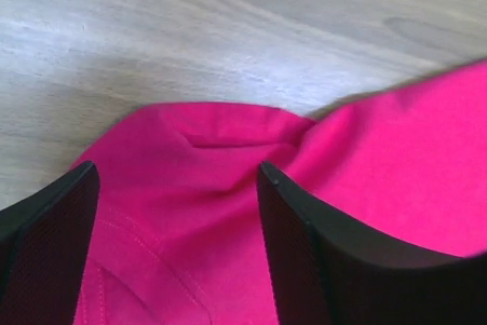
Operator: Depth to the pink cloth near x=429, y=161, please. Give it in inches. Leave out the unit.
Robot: 9.4
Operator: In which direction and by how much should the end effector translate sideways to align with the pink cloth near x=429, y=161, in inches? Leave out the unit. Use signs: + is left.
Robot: -5.5
